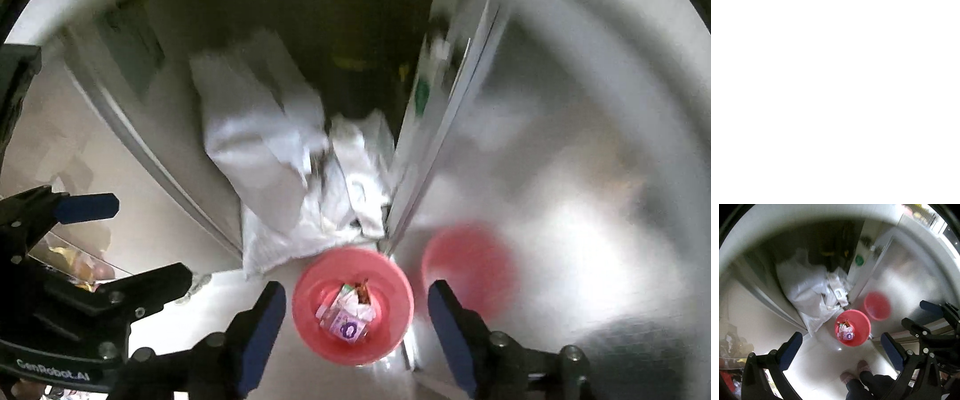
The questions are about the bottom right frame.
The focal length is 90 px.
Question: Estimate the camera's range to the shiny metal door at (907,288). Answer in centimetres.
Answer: 22.9 centimetres

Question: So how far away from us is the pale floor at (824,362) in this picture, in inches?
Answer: 23.5 inches

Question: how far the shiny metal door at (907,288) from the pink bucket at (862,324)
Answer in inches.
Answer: 16.1 inches

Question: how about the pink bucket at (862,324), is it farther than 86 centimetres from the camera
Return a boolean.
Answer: false

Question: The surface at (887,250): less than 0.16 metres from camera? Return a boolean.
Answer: false

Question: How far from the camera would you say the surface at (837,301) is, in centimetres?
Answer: 59.3 centimetres

